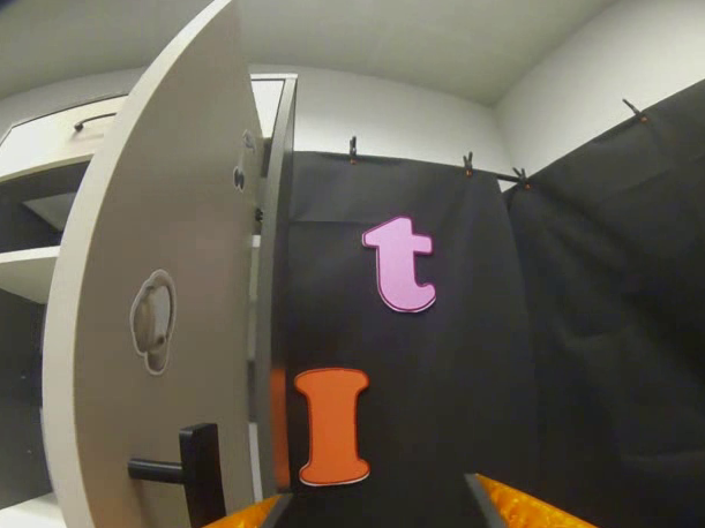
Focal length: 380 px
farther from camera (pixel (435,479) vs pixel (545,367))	pixel (545,367)
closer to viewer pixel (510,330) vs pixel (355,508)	pixel (355,508)
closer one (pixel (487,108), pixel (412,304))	pixel (412,304)
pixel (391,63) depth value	2192 mm
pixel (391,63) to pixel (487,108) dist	809 mm
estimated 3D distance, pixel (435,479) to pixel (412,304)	526 mm
